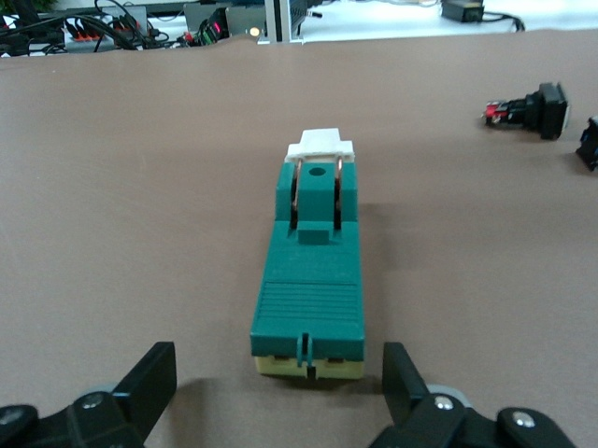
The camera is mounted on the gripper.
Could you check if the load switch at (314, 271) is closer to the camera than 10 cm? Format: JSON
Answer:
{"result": false}
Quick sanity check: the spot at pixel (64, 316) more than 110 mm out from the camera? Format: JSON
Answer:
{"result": true}
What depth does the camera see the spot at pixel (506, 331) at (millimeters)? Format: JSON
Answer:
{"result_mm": 163}
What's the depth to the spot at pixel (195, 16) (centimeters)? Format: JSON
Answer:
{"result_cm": 77.6}
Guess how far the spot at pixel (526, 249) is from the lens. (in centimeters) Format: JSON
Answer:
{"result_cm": 20.4}
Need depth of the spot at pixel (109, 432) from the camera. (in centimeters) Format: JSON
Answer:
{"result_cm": 8.8}
